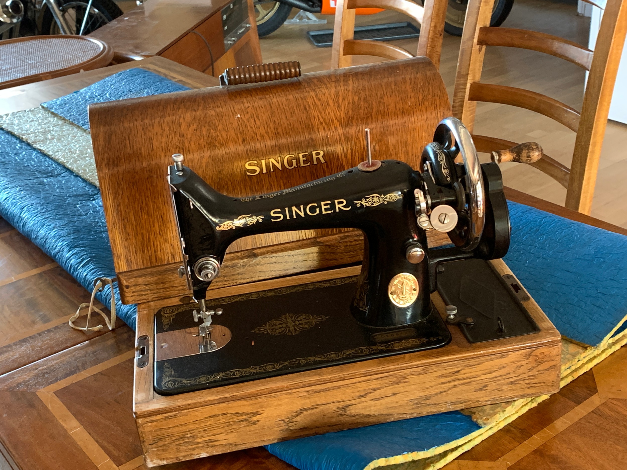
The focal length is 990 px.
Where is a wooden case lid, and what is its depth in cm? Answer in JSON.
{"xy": [252, 145], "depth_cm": 109.3}
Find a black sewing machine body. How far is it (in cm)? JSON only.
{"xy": [342, 301], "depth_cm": 105.4}
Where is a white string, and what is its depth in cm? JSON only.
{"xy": [92, 308], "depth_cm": 116.6}
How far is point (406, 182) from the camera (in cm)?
97.3
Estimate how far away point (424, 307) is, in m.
1.018
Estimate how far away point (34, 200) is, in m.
1.358
